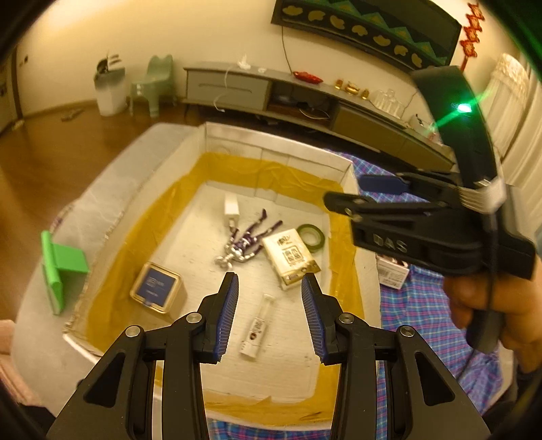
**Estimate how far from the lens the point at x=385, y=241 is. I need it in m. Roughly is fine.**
0.10 m

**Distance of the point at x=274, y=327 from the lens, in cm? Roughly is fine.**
23 cm

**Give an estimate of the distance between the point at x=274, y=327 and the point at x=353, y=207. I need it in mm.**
169 mm

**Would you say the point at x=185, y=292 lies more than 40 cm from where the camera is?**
no

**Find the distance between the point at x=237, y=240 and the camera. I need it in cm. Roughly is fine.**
29 cm

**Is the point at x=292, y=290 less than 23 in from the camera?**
yes

